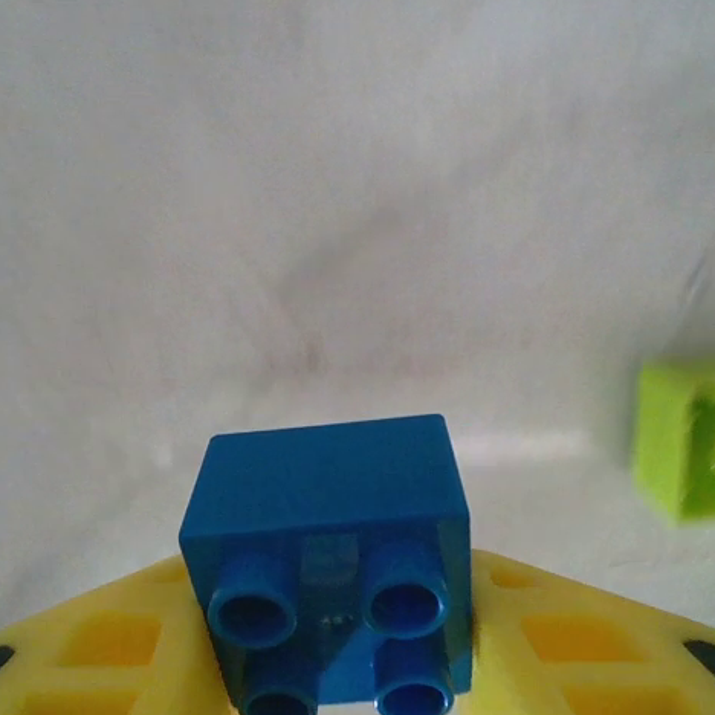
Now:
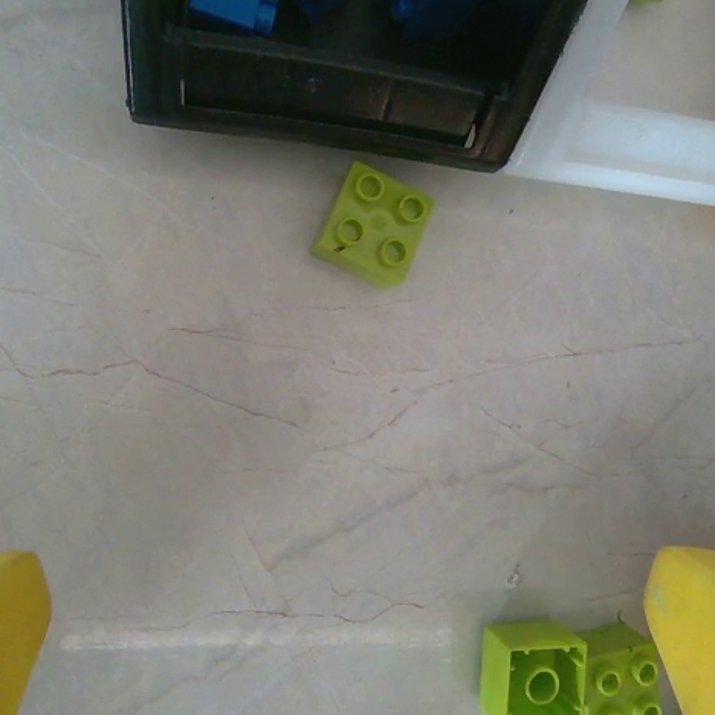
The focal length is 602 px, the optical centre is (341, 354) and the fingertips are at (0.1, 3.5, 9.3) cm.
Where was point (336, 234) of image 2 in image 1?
out of view
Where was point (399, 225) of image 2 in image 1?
out of view
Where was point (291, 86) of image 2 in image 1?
out of view
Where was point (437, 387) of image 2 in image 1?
out of view
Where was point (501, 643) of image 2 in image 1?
[671, 387]
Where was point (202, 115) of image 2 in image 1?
out of view
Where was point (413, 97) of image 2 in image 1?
out of view
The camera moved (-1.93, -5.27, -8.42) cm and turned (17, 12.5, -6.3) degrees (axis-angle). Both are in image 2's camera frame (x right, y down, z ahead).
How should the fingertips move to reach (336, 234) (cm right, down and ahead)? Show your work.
In image 1: out of view, so can't triangulate
Depth ≈ 19.6 cm
Right of the camera = (x - centre x) · depth / focal length = (336 - 341) · 19.6 / 602 = -0.2 cm
Down from the camera = (y - centre y) · depth / focal length = (234 - 354) · 19.6 / 602 = -3.9 cm
From the fingertips = (right, down, depth) - fingertips = (-0.2, -3.9, 19.6) - (0.1, 3.5, 9.3) = (-0.3, -7.4, 10.3) cm
Between the fingers? no
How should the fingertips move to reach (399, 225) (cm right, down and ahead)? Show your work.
In image 1: out of view, so can't triangulate
Depth ≈ 20.3 cm
Right of the camera = (x - centre x) · depth / focal length = (399 - 341) · 20.3 / 602 = 2.0 cm
Down from the camera = (y - centre y) · depth / focal length = (225 - 354) · 20.3 / 602 = -4.4 cm
From the fingertips = (right, down, depth) - fingertips = (2.0, -4.4, 20.3) - (0.1, 3.5, 9.3) = (1.9, -7.9, 11.0) cm
Between the fingers? no
